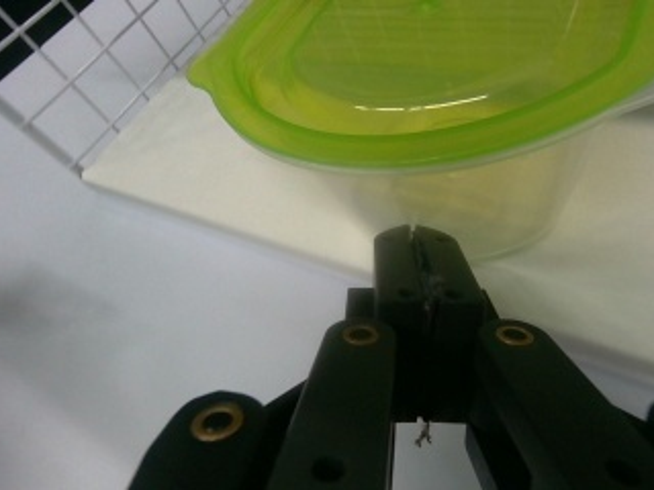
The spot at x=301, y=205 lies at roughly 16.4 centimetres from the camera.
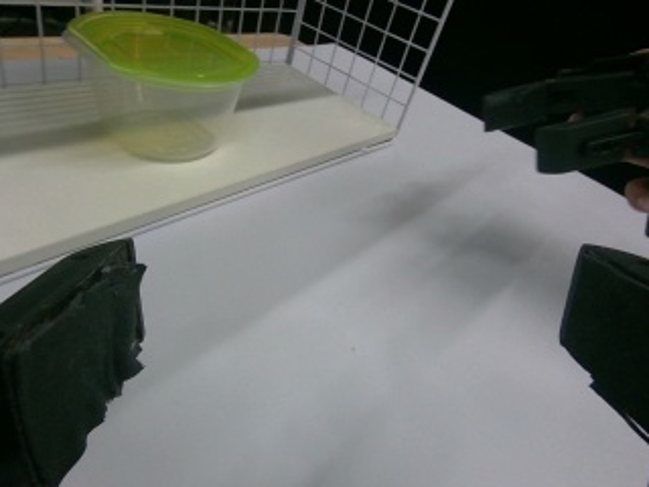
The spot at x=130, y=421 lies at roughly 16.5 centimetres from the camera.
